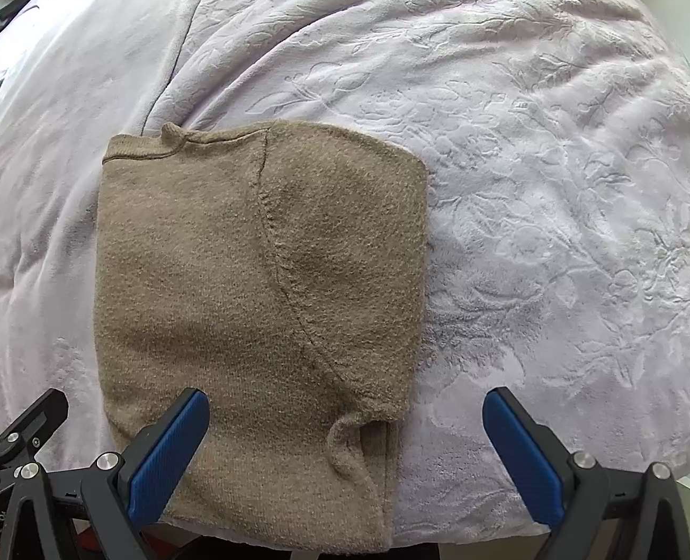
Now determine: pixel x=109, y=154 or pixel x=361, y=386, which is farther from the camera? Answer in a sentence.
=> It would be pixel x=109, y=154.
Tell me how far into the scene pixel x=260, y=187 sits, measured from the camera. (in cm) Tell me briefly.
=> Depth: 16.5 cm.
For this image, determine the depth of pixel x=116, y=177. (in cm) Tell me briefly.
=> About 17.7 cm from the camera.
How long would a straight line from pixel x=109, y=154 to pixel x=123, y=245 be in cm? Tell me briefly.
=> 8.8 cm
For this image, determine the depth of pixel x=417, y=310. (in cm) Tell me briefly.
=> Somewhere near 15.6 cm.
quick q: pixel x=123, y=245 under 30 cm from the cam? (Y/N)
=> Y
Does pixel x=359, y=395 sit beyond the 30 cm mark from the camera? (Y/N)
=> N
